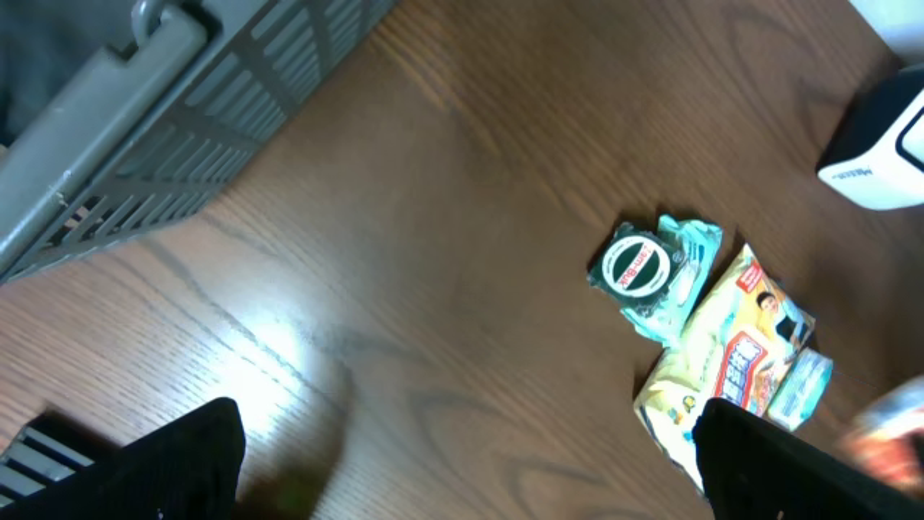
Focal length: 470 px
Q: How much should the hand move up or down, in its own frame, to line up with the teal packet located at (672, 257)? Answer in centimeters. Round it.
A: It's 10 cm down.
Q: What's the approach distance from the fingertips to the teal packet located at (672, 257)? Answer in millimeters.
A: Approx. 295 mm.
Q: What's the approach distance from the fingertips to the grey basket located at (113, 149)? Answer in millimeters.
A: Approx. 54 mm.
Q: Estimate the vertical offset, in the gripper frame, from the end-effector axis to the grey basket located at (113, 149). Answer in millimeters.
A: Shift 44 mm up.
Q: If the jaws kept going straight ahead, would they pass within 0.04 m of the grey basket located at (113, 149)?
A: no
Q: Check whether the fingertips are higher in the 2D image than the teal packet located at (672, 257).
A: No.
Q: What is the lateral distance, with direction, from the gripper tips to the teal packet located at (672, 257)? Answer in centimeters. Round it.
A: I'd say 18 cm to the right.
